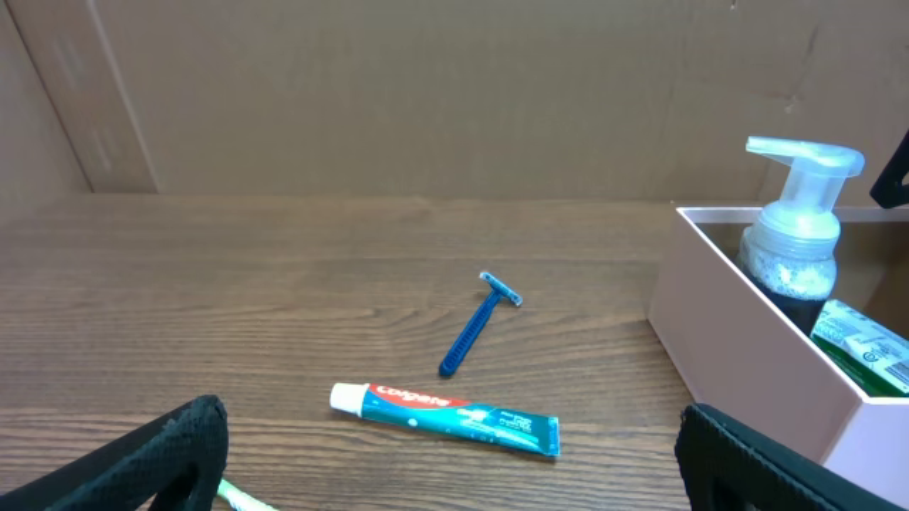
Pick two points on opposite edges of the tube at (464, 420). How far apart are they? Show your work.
Real size ≈ 14.2 cm
Edge pixels: (331, 396), (558, 437)
Size in the image = √((558 - 331)² + (437 - 396)²) = 231 px
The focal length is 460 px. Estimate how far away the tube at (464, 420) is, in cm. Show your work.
Distance = focal length × real size / size in the image = 460 × 14.2 / 231 = 28.3 cm
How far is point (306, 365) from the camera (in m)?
0.342
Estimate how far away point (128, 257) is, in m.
0.481
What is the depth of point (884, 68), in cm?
52.0
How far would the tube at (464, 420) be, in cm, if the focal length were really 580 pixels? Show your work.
Distance = focal length × real size / size in the image = 580 × 14.2 / 231 = 35.7 cm
